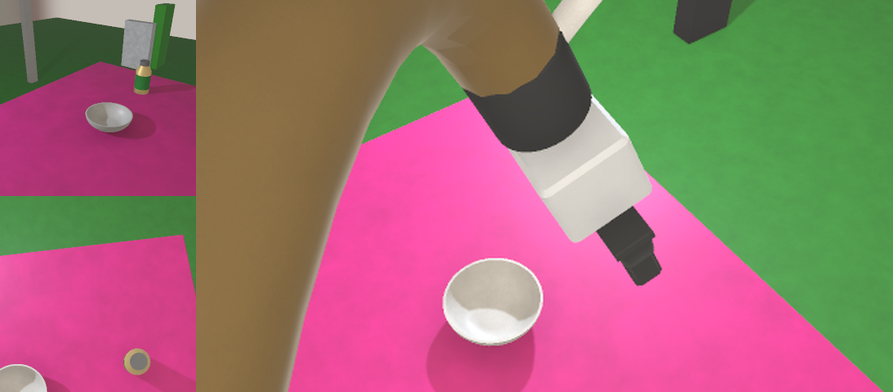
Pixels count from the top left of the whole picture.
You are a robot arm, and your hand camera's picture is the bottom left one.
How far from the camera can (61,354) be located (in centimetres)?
52.0

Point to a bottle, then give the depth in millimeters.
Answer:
(136, 362), 404 millimeters

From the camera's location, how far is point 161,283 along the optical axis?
0.55 metres

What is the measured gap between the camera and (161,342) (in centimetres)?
50.9

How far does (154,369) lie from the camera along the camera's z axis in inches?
19.47

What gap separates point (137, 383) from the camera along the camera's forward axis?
489mm

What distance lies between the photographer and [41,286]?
22.22 inches

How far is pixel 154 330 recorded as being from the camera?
0.52 meters

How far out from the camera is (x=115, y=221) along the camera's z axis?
54.72 inches
